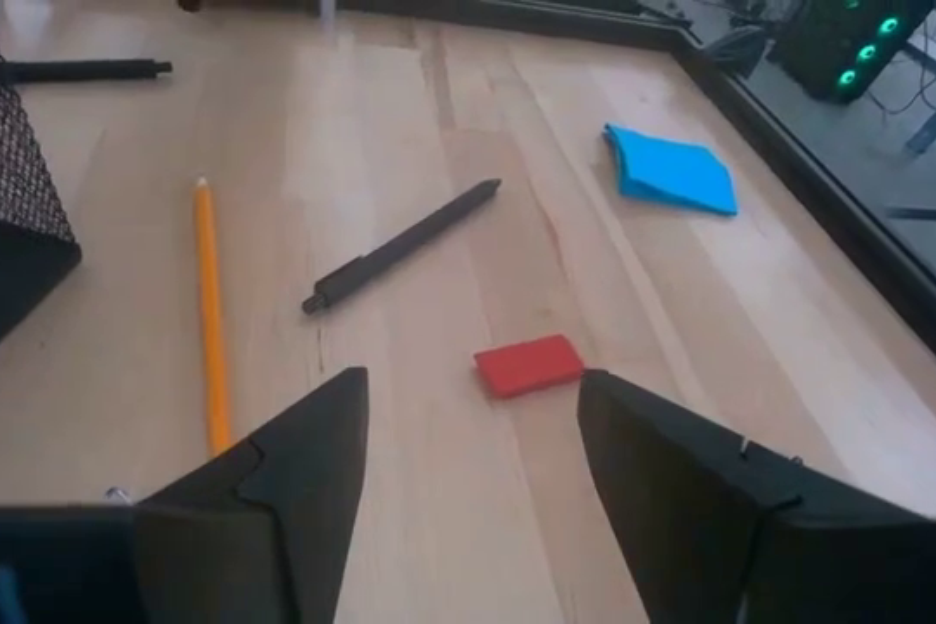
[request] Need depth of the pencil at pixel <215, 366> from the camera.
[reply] Close to 20.9 cm.
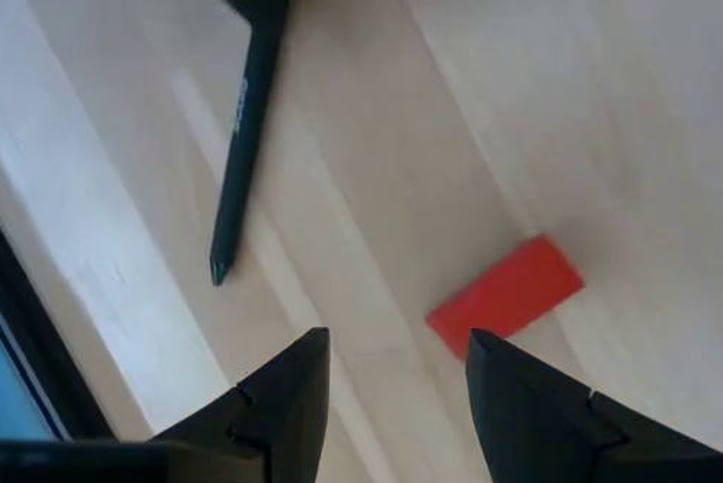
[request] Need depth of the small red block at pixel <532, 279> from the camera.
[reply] Close to 14.1 cm.
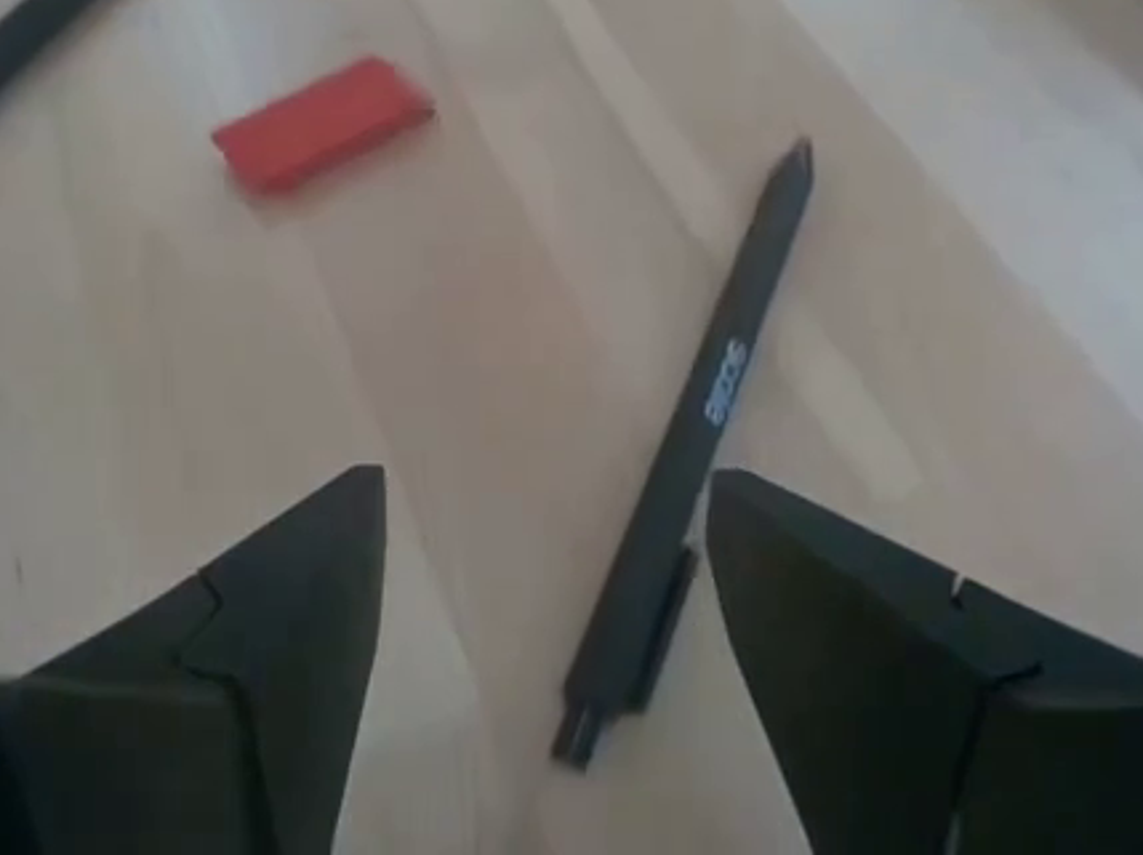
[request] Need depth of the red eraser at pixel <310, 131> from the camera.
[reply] Close to 19.8 cm.
